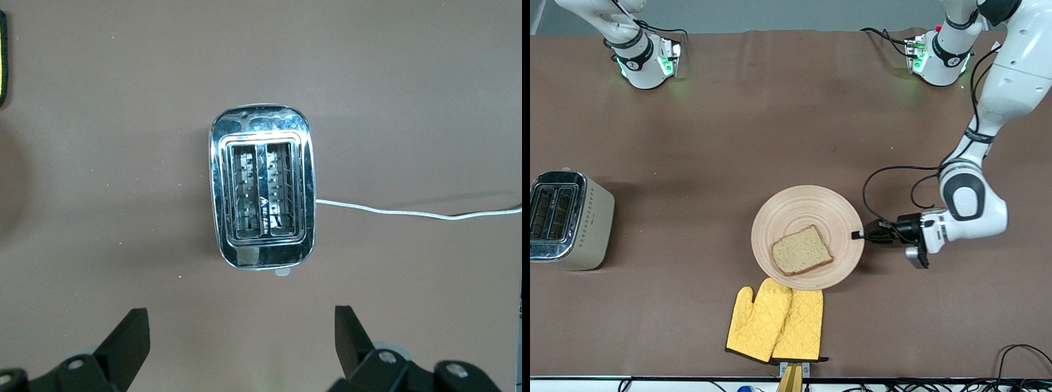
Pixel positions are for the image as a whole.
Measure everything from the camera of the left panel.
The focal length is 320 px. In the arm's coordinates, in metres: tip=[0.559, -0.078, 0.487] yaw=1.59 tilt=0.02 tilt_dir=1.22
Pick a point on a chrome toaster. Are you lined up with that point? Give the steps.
Chrome toaster: pixel (261, 197)
Going straight down, the gripper lands at: (250, 204)
Gap right in the picture ≈ 0.017 m
Gap up in the picture ≈ 0.022 m
Picture right, in the arm's axes = (cos(yaw), sin(yaw)) = (cos(1.59), sin(1.59)) = (-0.019, 1.000)
Picture up, in the arm's axes = (-sin(yaw), cos(yaw)) = (-1.000, -0.019)
Move = gap right * picture right + gap up * picture up = 0.017 * (-0.019, 1.000) + 0.022 * (-1.000, -0.019) = (-0.022, 0.017) m
New position = tip + move = (0.559, -0.078) + (-0.022, 0.017) = (0.537, -0.061) m
Length of the move = sqrt((-0.022)^2 + 0.017^2) = 0.028 m
Lined up (within 0.02 m)? 0.028 >= 0.02, so no
